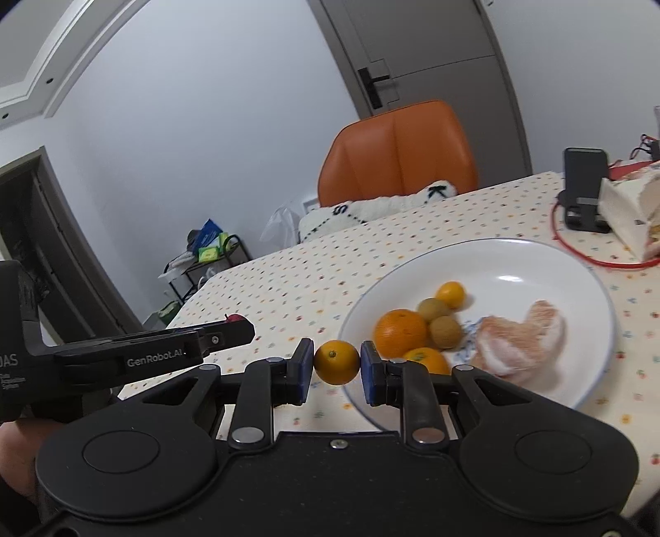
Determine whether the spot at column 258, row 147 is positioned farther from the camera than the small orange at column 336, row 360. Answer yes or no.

yes

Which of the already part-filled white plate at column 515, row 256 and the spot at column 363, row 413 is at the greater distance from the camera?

the already part-filled white plate at column 515, row 256

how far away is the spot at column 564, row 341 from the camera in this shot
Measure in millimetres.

about 173 millimetres

